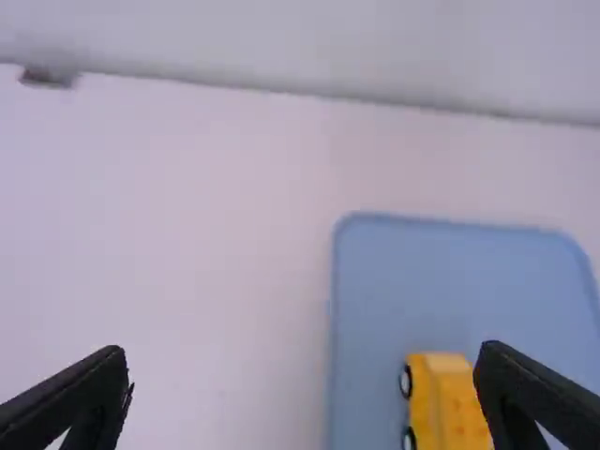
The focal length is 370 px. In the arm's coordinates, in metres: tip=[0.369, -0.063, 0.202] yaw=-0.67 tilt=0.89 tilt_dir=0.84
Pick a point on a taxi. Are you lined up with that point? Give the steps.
Taxi: pixel (452, 402)
Spot straight below the gripper: (284, 390)
Gap right in the image ≈ 0.122 m
Gap up in the image ≈ -0.011 m
Image right, in the arm's axes = (cos(yaw), sin(yaw)) = (cos(-0.67), sin(-0.67)) = (0.784, -0.621)
Image up, in the arm's axes = (-sin(yaw), cos(yaw)) = (0.621, 0.784)
Move = gap right × image right + gap up × image up = 0.122 × (0.784, -0.621) + (-0.011) × (0.621, 0.784) = (0.089, -0.084) m
Target = tip + move = (0.369, -0.063) + (0.089, -0.084) = (0.458, -0.147) m
Distance to move = √(0.089² + (-0.084)²) = 0.122 m
Lined up (within 0.02 m)? 0.122 ≥ 0.02, so no
